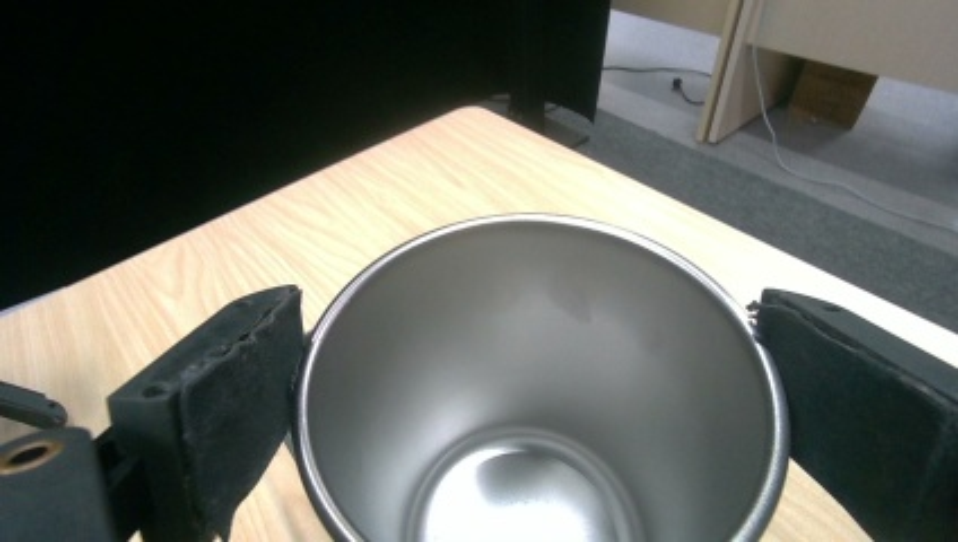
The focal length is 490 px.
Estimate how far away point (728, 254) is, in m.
0.364
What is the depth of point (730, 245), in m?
0.372
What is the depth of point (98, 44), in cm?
60.9
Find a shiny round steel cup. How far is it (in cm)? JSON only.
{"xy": [541, 400], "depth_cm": 12.8}
